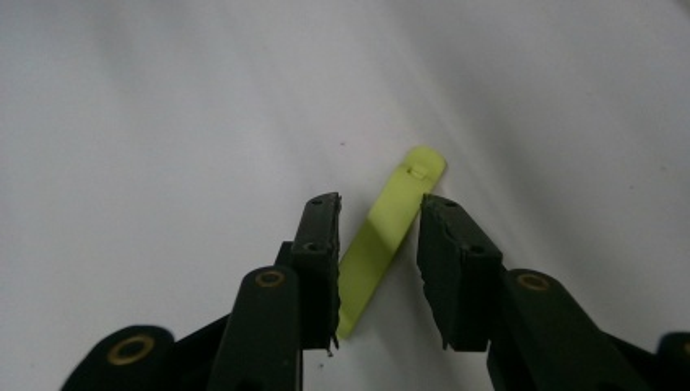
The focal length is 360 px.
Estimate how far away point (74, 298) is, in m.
0.123
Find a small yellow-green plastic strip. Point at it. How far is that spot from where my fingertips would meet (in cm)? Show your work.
Where the fingertips would meet: pixel (372, 216), depth ≈ 11.2 cm
Small yellow-green plastic strip: pixel (383, 237), depth ≈ 10.2 cm
Ahead = object depth − fingertip depth = 10.2 − 11.2 = -1.0 cm
Right of the fingertips ≈ 0.2 cm
Down from the fingertips ≈ 0.5 cm
Distance = √(ahead² + right² + down²) = √((-1.0)² + 0.2² + 0.5²) = 1.1 cm
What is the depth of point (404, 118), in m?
0.128
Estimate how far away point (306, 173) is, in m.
0.126
